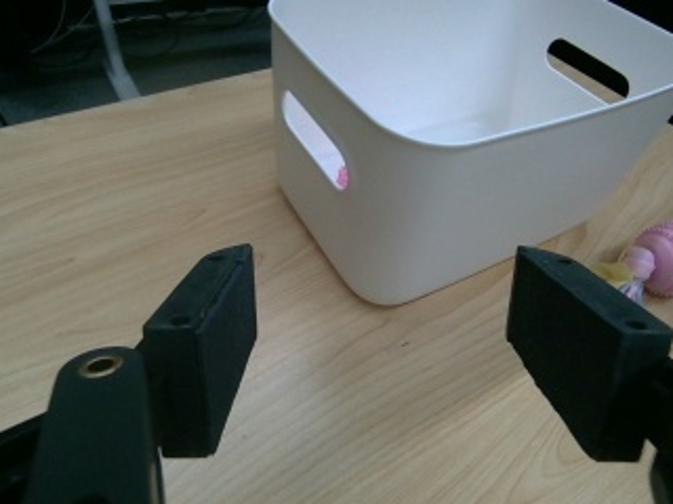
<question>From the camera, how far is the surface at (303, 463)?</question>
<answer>25.1 centimetres.</answer>
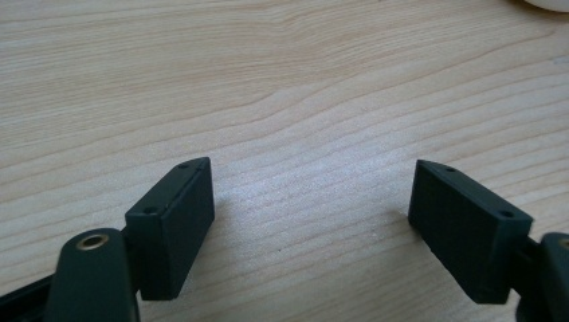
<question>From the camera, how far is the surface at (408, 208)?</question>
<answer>10.9 centimetres.</answer>
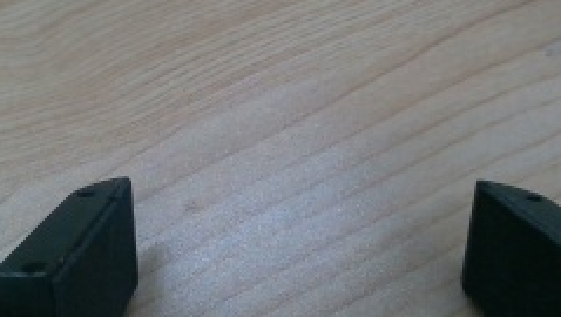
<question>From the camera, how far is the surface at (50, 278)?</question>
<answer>6.1 centimetres.</answer>
